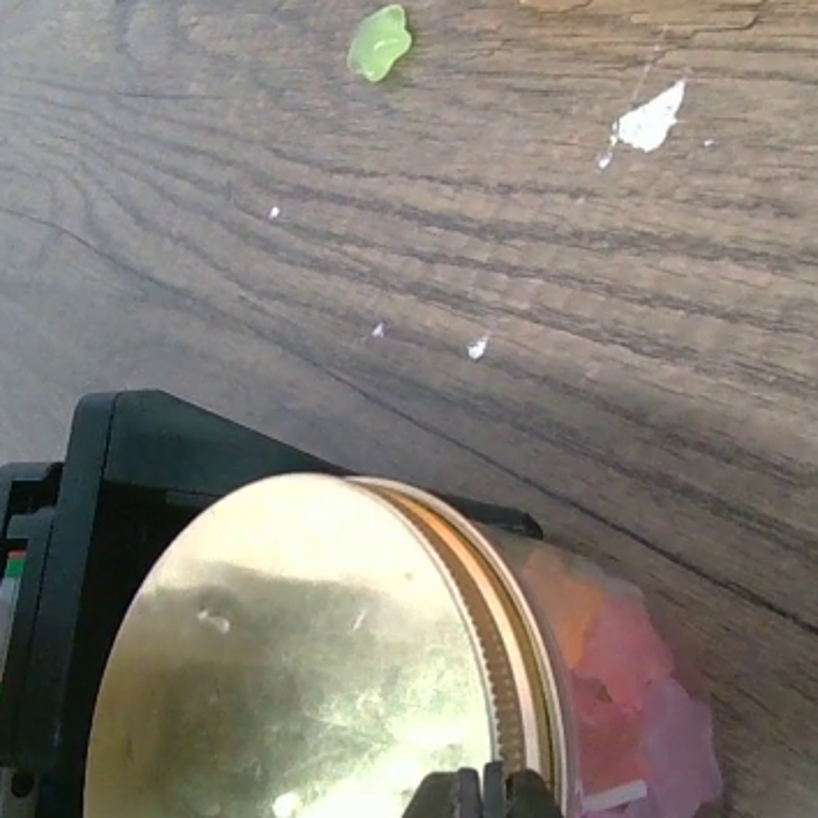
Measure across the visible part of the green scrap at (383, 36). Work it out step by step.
Actual span ≈ 2.1 cm
Opposite edges: (353, 71), (405, 13)
Span in pixels = sqrt((405 - 353)^2 + (71 - 13)^2) = 78 px
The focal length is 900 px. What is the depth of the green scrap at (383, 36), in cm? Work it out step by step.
Distance from the camera = focal length * actual span / span in pixels = 900 * 2.1 / 78 = 24.2 cm
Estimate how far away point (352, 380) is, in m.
0.227
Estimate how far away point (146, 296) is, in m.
0.303
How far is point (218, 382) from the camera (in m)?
0.265
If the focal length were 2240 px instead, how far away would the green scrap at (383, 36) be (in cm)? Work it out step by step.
Distance from the camera = focal length * actual span / span in pixels = 2240 * 2.1 / 78 = 60.3 cm
